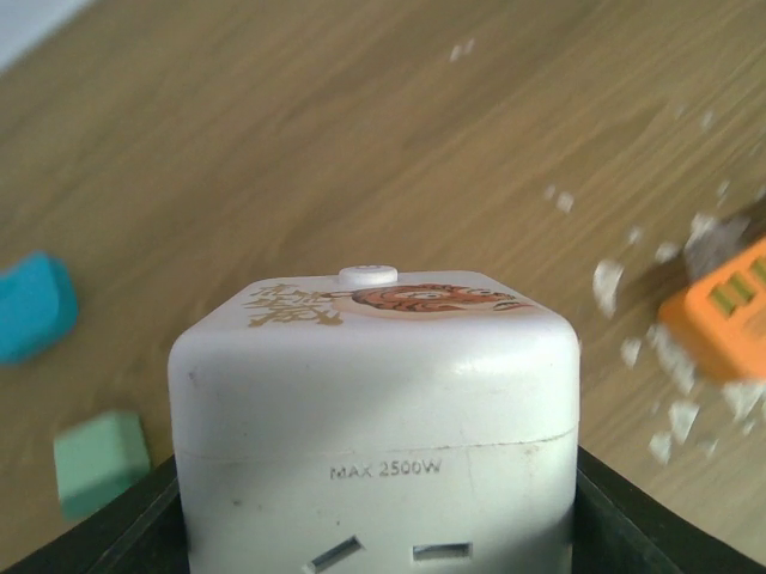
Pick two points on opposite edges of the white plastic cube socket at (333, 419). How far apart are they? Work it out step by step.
True size ≈ 5.3 cm
Endpoints: (172, 419), (577, 419)
Size in pixels = 577 − 172 = 405 px
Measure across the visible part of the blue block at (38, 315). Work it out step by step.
True size ≈ 6.4 cm
Endpoints: (38, 252), (38, 352)
Size in pixels = 352 − 252 = 100 px
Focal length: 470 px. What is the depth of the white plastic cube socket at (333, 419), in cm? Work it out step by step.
Depth = focal length × true size / size in pixels = 470 × 5.3 / 405 = 6.2 cm
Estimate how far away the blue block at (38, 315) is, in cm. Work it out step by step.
Depth = focal length × true size / size in pixels = 470 × 6.4 / 100 = 30.1 cm
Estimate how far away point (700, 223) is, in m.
0.246
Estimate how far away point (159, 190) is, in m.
0.317
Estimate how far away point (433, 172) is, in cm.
28.3
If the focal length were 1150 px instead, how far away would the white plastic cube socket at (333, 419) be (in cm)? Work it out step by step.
Depth = focal length × true size / size in pixels = 1150 × 5.3 / 405 = 15.0 cm
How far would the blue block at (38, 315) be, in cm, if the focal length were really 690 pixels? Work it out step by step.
Depth = focal length × true size / size in pixels = 690 × 6.4 / 100 = 44.2 cm
